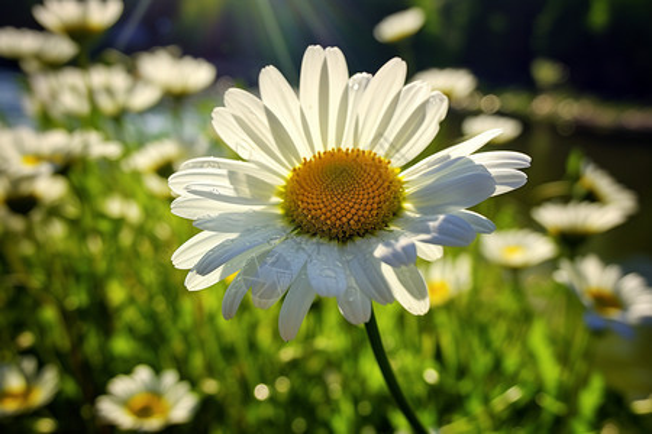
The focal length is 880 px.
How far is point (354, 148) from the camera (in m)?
0.134
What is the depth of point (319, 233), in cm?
13.0
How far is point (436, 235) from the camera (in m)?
0.111
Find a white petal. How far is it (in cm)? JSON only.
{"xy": [315, 94], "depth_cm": 13.0}
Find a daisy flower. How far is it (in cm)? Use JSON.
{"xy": [332, 191], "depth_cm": 13.1}
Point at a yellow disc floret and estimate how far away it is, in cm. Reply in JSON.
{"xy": [342, 194], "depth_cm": 13.2}
